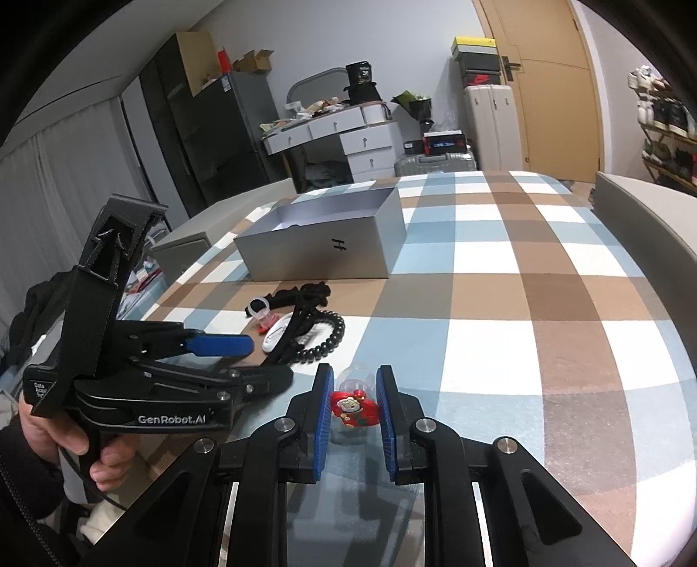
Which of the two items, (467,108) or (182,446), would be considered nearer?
(182,446)

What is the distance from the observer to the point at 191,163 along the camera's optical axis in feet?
6.657

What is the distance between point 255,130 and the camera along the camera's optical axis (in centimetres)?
169.9

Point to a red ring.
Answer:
(354, 408)

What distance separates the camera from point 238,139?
1.704 metres

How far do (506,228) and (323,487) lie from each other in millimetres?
317

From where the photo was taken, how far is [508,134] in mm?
1169

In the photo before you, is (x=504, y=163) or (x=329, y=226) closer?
(x=329, y=226)

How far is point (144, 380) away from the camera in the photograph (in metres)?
0.099

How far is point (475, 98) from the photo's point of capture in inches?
43.00

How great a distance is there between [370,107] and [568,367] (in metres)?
1.815

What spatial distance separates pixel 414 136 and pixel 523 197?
179.0cm

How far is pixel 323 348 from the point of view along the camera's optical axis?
19.3cm

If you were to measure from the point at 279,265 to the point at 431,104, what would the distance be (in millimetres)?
1899

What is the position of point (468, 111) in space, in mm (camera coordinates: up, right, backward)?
(1241, 729, -1303)

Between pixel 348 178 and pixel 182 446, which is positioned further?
pixel 348 178

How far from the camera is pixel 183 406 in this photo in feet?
0.317

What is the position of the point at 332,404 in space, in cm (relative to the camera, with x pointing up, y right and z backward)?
(-4.4, -1.0, -11.2)
